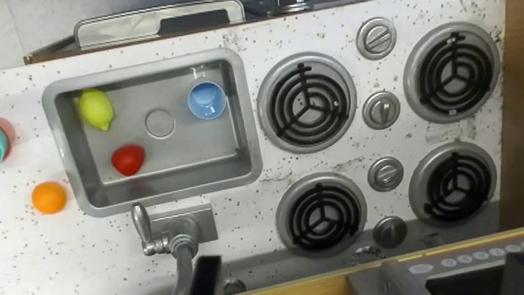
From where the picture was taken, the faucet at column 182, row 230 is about 27 inches away.
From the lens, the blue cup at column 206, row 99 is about 26 inches away.
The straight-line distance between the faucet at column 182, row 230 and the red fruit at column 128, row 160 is 5 inches.
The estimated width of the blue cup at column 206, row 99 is 2 inches.
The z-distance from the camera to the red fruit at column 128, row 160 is 28 inches.
